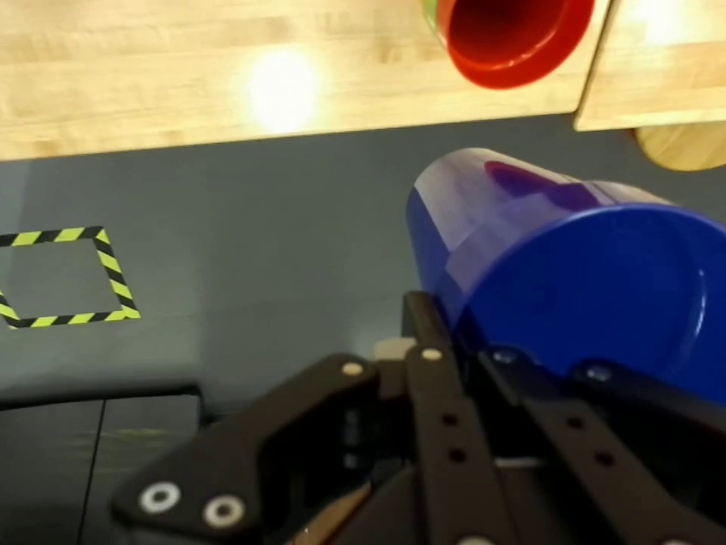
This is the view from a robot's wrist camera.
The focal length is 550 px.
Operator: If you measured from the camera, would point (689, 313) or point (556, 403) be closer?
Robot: point (556, 403)
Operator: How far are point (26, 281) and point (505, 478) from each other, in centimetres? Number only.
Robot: 203.8
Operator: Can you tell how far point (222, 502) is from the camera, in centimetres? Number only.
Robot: 8.4
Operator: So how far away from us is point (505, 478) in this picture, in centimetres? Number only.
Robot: 9.3
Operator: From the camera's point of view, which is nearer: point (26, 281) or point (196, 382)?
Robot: point (26, 281)
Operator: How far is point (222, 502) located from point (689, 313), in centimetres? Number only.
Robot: 15.2
